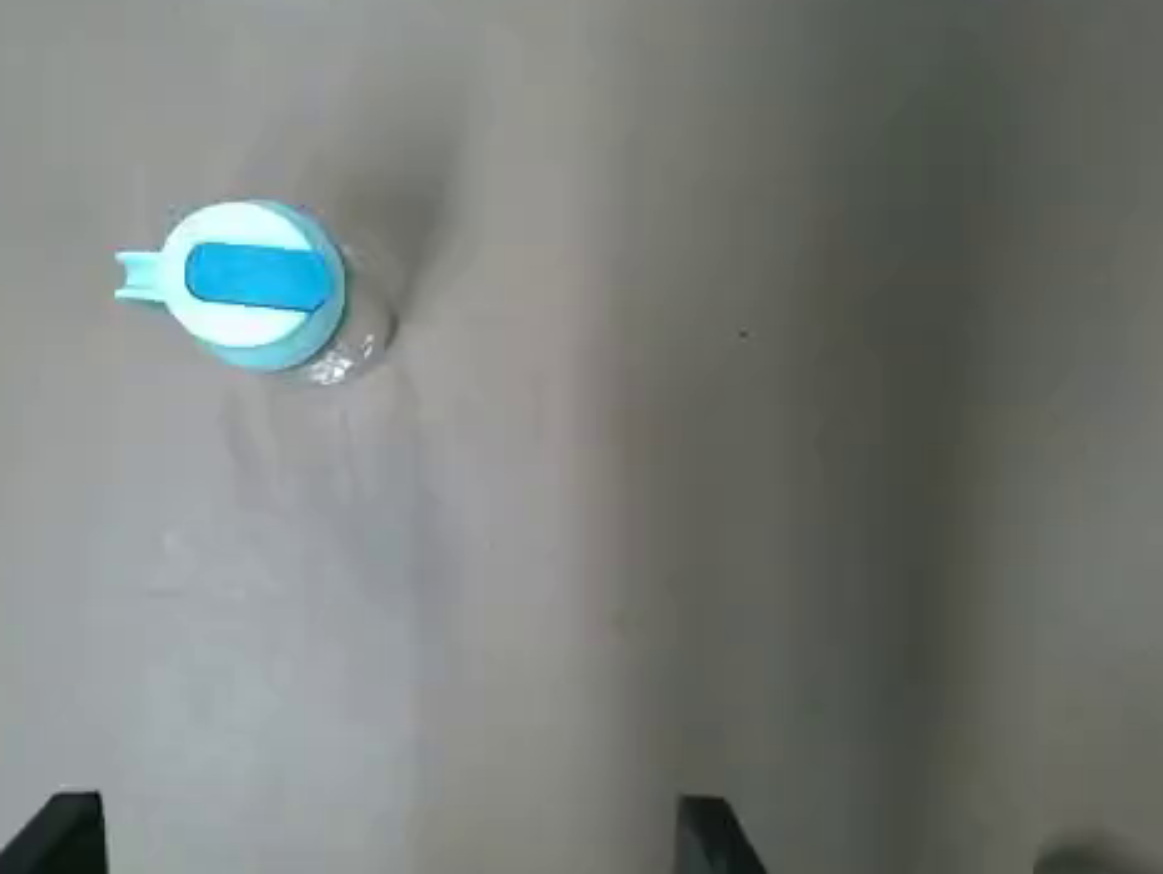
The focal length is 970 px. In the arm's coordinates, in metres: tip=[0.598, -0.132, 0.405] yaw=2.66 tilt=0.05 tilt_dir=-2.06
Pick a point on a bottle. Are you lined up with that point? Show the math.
Bottle: at (245, 288)
Going straight down, the gripper lands at: (446, 529)
Gap right in the image ≈ -0.069 m
Gap up in the image ≈ 0.112 m
Image right, in the arm's axes = (cos(yaw), sin(yaw)) = (cos(2.66), sin(2.66)) = (-0.886, 0.463)
Image up, in the arm's axes = (-sin(yaw), cos(yaw)) = (-0.463, -0.886)
Move = gap right * image right + gap up * image up = -0.069 * (-0.886, 0.463) + 0.112 * (-0.463, -0.886) = (0.009, -0.131) m
Target = tip + move = (0.598, -0.132) + (0.009, -0.131) = (0.607, -0.263) m
Distance to move = sqrt(0.009^2 + (-0.131)^2) = 0.131 m
Lined up (within 0.02 m)? 0.131 >= 0.02, so no
